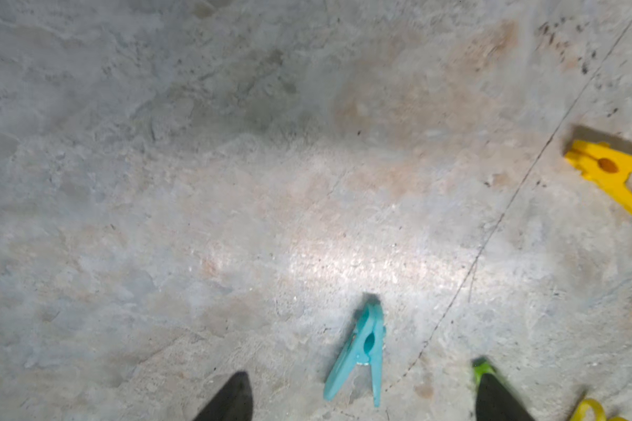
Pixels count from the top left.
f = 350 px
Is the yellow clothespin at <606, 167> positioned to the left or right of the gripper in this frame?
right
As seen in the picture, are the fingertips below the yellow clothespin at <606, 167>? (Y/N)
Y
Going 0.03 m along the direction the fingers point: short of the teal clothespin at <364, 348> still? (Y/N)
Y
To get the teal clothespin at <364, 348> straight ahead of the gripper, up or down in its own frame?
down
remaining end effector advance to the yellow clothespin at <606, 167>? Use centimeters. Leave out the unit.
9.6
